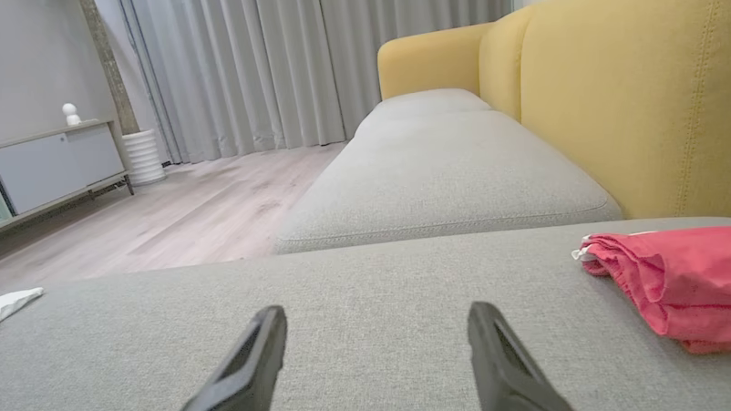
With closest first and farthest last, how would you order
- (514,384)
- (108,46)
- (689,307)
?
1. (514,384)
2. (689,307)
3. (108,46)

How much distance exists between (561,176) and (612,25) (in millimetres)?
256

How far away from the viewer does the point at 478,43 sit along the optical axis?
270.3 cm

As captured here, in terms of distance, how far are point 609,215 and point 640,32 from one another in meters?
0.258

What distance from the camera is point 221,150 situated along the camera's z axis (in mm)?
4057

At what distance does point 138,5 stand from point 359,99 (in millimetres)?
1877

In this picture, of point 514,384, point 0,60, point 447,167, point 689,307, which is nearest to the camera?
point 514,384

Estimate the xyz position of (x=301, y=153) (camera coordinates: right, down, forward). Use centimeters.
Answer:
(-49.7, -39.1, 360.7)

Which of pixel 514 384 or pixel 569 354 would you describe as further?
pixel 569 354

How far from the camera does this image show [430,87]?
283.9cm

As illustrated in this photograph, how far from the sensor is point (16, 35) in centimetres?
280.3

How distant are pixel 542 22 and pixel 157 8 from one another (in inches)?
134.54

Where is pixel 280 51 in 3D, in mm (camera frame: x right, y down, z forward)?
(-664, -1183, 3756)

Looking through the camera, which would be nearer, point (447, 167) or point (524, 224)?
point (524, 224)

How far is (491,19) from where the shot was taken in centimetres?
353.7

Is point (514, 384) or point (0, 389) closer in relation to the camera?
point (514, 384)

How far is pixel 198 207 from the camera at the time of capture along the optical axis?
2467 mm

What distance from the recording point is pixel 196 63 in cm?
387.1

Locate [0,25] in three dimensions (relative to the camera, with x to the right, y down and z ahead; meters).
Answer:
(-2.080, -1.019, 2.702)

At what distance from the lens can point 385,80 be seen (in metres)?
2.919

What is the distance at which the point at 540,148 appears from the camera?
950 millimetres

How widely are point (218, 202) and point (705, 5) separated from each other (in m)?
2.282

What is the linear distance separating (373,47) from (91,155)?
2.123m
